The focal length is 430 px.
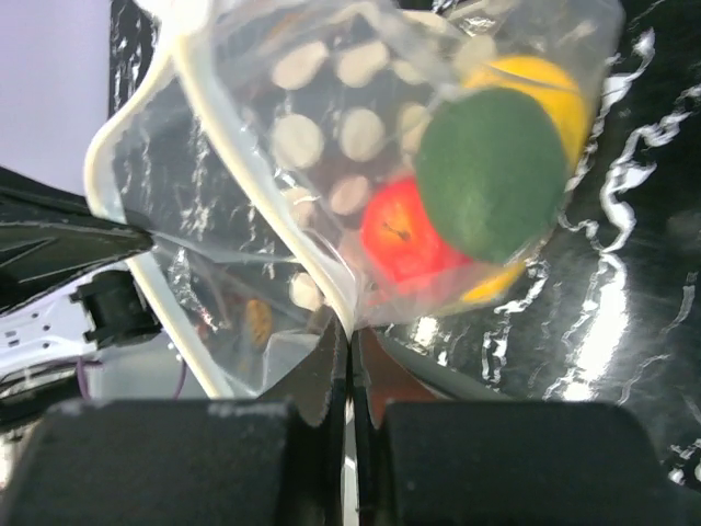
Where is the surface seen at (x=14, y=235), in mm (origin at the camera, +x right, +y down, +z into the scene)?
(-135, -13, 169)

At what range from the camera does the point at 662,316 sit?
298 millimetres

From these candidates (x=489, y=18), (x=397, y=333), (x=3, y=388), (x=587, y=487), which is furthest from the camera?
(x=3, y=388)

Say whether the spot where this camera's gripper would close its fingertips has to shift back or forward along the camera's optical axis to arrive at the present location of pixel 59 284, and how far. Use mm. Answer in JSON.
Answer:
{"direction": "forward", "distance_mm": 48}

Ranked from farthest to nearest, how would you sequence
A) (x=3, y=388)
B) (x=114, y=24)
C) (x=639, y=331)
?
(x=3, y=388) → (x=114, y=24) → (x=639, y=331)

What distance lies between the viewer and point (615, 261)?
0.310 metres

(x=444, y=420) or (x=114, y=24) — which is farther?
(x=114, y=24)

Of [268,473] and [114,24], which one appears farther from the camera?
[114,24]

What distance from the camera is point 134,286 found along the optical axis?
1.639 feet

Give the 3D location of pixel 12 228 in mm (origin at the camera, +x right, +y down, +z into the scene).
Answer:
(-134, -15, 166)

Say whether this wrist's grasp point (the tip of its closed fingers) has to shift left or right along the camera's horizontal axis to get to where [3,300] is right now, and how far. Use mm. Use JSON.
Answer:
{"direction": "left", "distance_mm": 155}

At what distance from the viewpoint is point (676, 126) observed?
0.278 meters

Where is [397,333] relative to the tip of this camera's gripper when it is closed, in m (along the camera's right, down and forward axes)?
(0.044, 0.046, 0.277)

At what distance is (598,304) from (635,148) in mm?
113

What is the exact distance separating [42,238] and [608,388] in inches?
14.61

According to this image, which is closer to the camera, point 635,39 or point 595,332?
point 635,39

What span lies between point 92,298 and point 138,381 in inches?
13.00

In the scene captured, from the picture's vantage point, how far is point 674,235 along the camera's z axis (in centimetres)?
28.7

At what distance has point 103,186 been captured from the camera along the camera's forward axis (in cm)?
18.5

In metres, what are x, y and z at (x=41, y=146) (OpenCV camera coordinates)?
(-0.481, -0.186, 0.650)

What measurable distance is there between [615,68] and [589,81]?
16 millimetres

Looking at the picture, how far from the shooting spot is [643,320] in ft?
1.001

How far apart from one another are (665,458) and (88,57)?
0.858m

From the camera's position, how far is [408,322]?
1.362 feet

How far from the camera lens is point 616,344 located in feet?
1.042

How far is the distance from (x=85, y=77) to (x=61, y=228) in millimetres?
634

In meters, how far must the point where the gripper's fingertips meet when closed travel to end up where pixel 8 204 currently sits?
0.141
